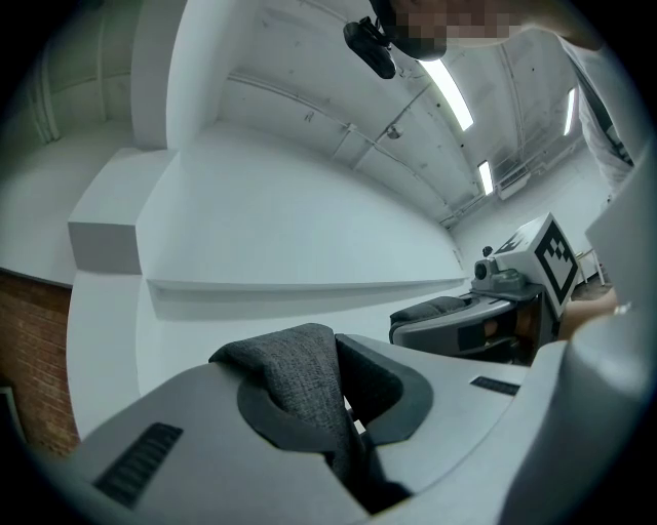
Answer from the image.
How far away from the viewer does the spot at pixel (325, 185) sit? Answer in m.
1.38 meters.
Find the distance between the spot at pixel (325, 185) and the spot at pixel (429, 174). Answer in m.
2.10 meters.
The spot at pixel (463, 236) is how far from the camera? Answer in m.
3.27 meters.
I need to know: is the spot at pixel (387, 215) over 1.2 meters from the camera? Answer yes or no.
Yes.
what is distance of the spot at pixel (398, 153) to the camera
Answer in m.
1.88 meters.
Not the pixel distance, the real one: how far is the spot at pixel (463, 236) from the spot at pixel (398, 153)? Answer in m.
3.00 meters.
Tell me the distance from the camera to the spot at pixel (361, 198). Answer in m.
1.63 meters.
